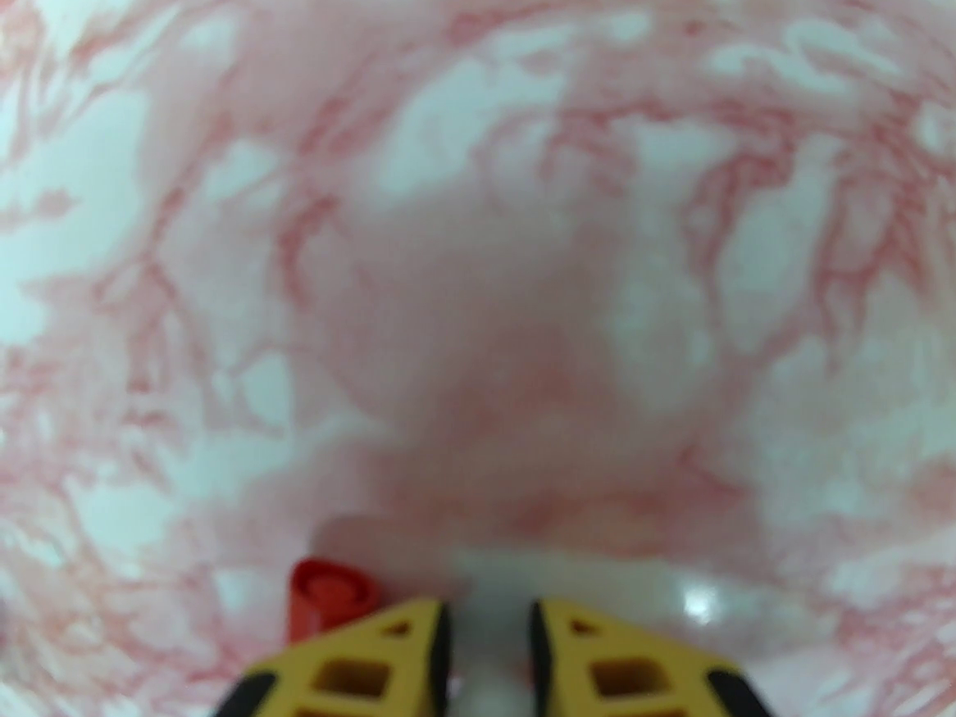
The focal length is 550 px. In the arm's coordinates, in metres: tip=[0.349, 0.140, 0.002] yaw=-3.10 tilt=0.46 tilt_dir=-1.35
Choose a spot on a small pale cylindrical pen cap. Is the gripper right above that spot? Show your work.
Small pale cylindrical pen cap: pixel (491, 705)
Where the gripper would land: (506, 620)
Gap right in the image ≈ -0.003 m
Gap up in the image ≈ -0.023 m
Image right, in the arm's axes = (cos(yaw), sin(yaw)) = (cos(-3.10), sin(-3.10)) = (-0.999, -0.042)
Image up, in the arm's axes = (-sin(yaw), cos(yaw)) = (0.042, -0.999)
Move = gap right * image right + gap up * image up = -0.003 * (-0.999, -0.042) + (-0.023) * (0.042, -0.999) = (0.002, 0.023) m
New position = tip + move = (0.349, 0.140) + (0.002, 0.023) = (0.351, 0.163) m
Length of the move = sqrt(0.002^2 + 0.023^2) = 0.023 m
Lined up (within 0.02 m)? 0.023 >= 0.02, so no
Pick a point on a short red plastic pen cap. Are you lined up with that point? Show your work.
Short red plastic pen cap: pixel (326, 596)
Where the gripper would land: (506, 620)
Gap right in the image ≈ -0.032 m
Gap up in the image ≈ 0.006 m
Image right, in the arm's axes = (cos(yaw), sin(yaw)) = (cos(-3.10), sin(-3.10)) = (-0.999, -0.042)
Image up, in the arm's axes = (-sin(yaw), cos(yaw)) = (0.042, -0.999)
Move = gap right * image right + gap up * image up = -0.032 * (-0.999, -0.042) + 0.006 * (0.042, -0.999) = (0.032, -0.005) m
New position = tip + move = (0.349, 0.140) + (0.032, -0.005) = (0.381, 0.135) m
Length of the move = sqrt(0.032^2 + (-0.005)^2) = 0.032 m
Lined up (within 0.02 m)? 0.032 >= 0.02, so no
